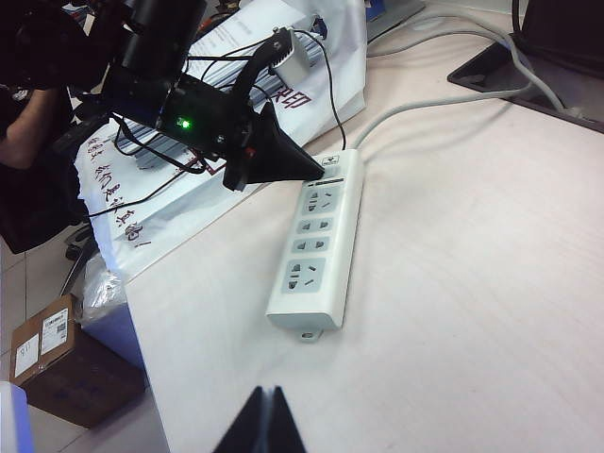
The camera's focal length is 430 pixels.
<question>Who is nearer to the camera, the spot at x=159, y=163 or the spot at x=468, y=143?</question>
<answer>the spot at x=468, y=143</answer>
<question>distance the spot at x=190, y=242 and the spot at x=159, y=163</question>
<answer>144mm</answer>
<question>Pick the farther one: the spot at x=170, y=227 or the spot at x=281, y=345.</question>
<answer>the spot at x=170, y=227</answer>
